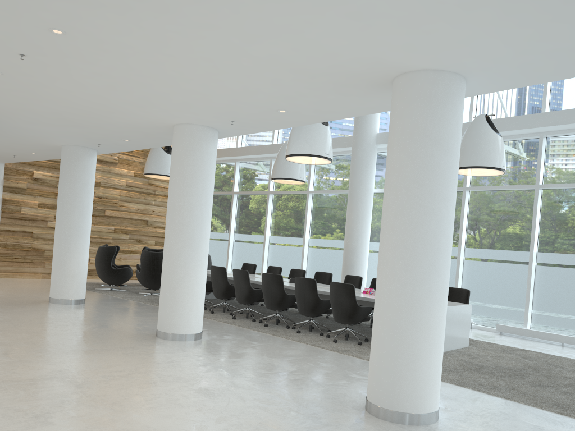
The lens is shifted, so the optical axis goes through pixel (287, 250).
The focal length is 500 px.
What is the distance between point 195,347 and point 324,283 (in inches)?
202

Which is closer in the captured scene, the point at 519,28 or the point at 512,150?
the point at 519,28

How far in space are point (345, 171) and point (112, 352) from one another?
9477 millimetres

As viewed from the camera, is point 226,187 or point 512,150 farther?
point 226,187

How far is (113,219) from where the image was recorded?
15.7 m

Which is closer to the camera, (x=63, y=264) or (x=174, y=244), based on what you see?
(x=174, y=244)

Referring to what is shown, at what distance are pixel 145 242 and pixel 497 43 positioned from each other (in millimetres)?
14341

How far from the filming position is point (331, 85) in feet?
16.2

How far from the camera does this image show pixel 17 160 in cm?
1265

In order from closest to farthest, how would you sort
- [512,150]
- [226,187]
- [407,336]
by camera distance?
[407,336]
[512,150]
[226,187]

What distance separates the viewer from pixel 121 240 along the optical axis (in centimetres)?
1593

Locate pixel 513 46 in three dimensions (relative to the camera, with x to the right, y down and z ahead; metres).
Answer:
(1.70, -1.53, 3.75)

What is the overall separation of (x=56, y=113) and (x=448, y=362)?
21.8ft

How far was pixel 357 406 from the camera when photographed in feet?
15.6

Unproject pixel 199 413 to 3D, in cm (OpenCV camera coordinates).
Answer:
(-74, 138, 418)

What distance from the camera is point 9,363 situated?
521cm

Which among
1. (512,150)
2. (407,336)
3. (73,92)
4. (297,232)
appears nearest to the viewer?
(407,336)

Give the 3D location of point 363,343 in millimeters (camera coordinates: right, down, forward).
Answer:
(1228, 1516, 8096)

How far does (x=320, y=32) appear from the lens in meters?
3.78

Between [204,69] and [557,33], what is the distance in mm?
3001

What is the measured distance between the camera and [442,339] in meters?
4.47

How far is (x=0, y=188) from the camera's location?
1339cm

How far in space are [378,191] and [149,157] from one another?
20.2ft
